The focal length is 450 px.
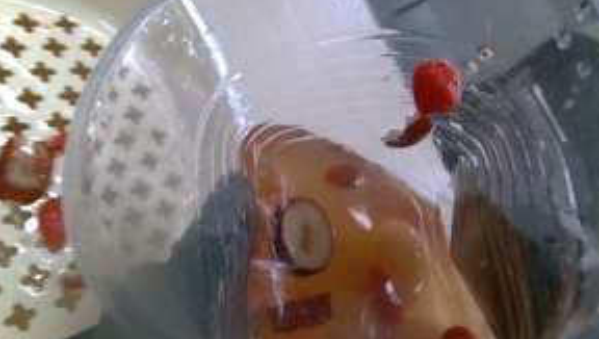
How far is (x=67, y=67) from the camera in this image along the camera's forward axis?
0.164 meters

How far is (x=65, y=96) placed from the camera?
162 millimetres

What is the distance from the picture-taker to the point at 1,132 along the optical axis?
146 mm

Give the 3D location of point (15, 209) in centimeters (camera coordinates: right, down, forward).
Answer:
(-8.7, 1.2, 14.2)

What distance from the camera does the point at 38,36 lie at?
0.532 feet

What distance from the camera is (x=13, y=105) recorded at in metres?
0.151

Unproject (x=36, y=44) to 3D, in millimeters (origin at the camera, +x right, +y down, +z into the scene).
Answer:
(-91, -43, 161)

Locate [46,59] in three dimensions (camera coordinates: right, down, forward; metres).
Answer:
(-0.088, -0.038, 0.161)

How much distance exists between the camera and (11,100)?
15.1 cm

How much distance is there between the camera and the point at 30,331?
133 mm

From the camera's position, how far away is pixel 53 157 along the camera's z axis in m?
0.152

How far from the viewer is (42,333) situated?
0.134 meters
